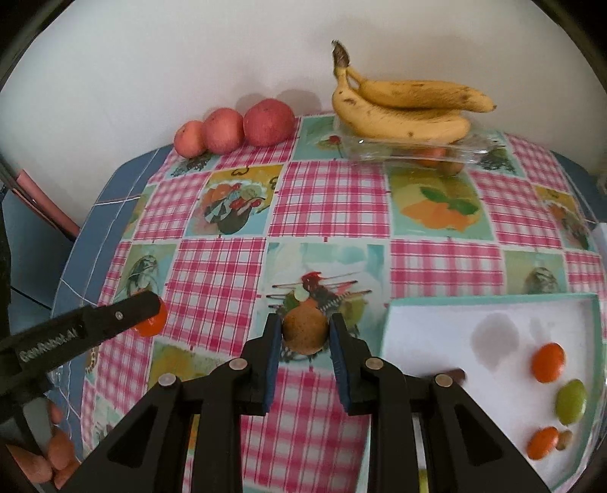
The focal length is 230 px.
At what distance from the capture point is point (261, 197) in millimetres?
267

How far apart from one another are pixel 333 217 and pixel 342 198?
2.7 centimetres

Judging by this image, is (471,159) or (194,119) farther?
(194,119)

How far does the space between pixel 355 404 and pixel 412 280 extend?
0.151 meters

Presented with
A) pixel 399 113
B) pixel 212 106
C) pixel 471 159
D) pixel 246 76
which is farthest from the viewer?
pixel 212 106

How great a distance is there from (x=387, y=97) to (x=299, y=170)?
0.143 meters

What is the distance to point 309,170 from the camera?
27.3 centimetres

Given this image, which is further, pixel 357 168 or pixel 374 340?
pixel 357 168

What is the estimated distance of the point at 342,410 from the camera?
0.156 m

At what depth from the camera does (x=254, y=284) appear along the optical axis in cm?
22.1

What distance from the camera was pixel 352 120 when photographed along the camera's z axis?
0.203 metres

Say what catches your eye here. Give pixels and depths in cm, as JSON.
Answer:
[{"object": "worktop", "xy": [334, 197], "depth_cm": 24.1}, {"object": "small brown fruit", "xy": [305, 331], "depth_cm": 11.1}, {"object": "white tray", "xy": [436, 334], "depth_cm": 16.2}]

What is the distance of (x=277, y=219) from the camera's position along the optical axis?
246 mm

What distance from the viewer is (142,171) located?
40.7 centimetres

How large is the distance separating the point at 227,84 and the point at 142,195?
252 mm

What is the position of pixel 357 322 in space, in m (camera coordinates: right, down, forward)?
(0.046, 0.051, 0.186)

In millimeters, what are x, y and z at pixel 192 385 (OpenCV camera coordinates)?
(-37, 42, 64)

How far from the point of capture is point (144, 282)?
10.12 inches
